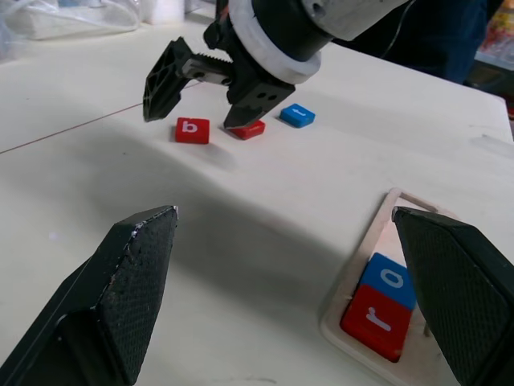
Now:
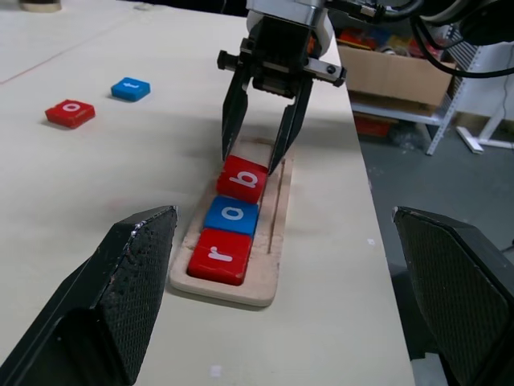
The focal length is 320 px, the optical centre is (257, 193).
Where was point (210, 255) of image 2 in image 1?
[367, 316]
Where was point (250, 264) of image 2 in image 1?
[406, 343]
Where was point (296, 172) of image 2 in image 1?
hidden
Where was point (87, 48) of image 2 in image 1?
hidden
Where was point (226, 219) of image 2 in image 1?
[385, 282]
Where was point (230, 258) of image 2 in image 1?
[389, 328]
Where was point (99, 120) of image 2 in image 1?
[265, 138]
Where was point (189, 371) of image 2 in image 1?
out of view
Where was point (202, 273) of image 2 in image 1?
[357, 332]
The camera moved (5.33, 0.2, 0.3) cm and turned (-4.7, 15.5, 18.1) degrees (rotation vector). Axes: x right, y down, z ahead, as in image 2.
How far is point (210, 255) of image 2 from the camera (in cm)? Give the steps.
Same point in image 1: (367, 316)
Lens distortion: small
Corrected for the turn = (367, 316) rotated by (4.7, -15.5, -18.1) degrees = (302, 257)
Shift in x = 302 - 210 = 92 px
Pixels from centre = 302 - 257 = 45 px
Depth = (focal length * move right - pixels from centre * move ahead) / shift = (320 * 5.33 - 45 * 0.3) / 92 = (1705.6 - 13.5) / 92 = 1692.1 / 92 = 18.4 cm
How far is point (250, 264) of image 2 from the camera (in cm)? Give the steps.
Same point in image 1: (406, 343)
Lens distortion: small
Corrected for the turn = (406, 343) rotated by (4.7, -15.5, -18.1) degrees = (339, 266)
Shift in x = 339 - 250 = 89 px
Pixels from centre = 339 - 257 = 82 px
Depth = (focal length * move right - pixels from centre * move ahead) / shift = (320 * 5.33 - 82 * 0.3) / 89 = (1705.6 - 24.6) / 89 = 1681 / 89 = 18.9 cm
